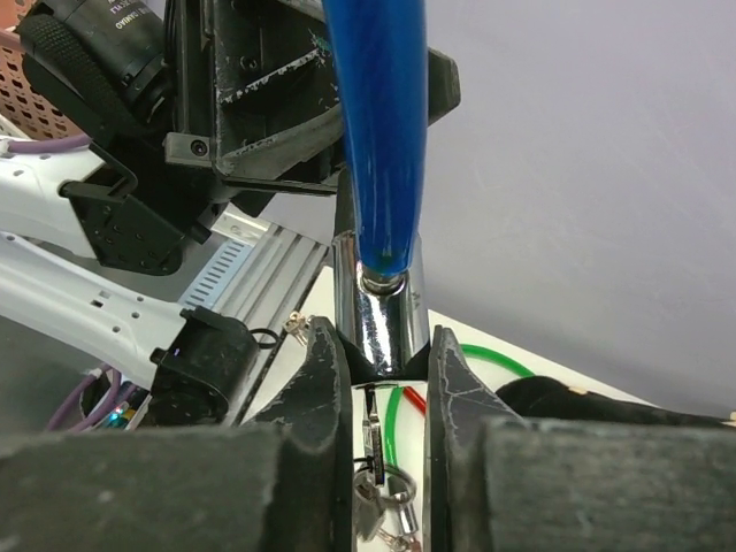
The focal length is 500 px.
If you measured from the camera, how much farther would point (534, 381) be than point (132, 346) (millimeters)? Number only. 219
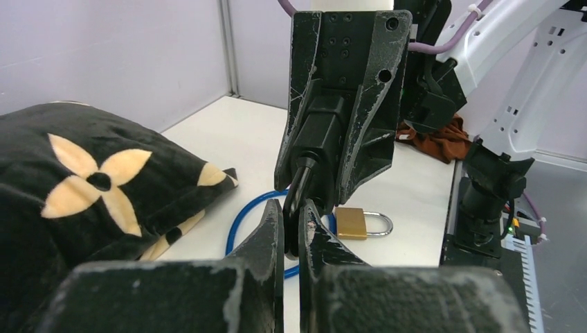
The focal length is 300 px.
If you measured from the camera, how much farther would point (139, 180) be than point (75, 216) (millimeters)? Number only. 70
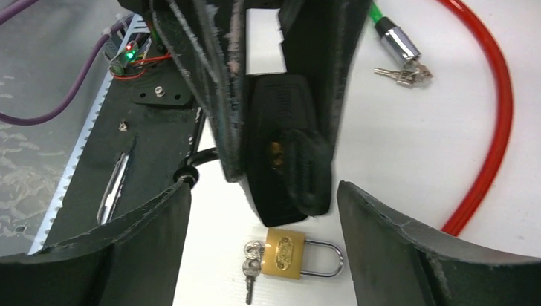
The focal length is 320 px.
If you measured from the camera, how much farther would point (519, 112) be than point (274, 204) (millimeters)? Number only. 180
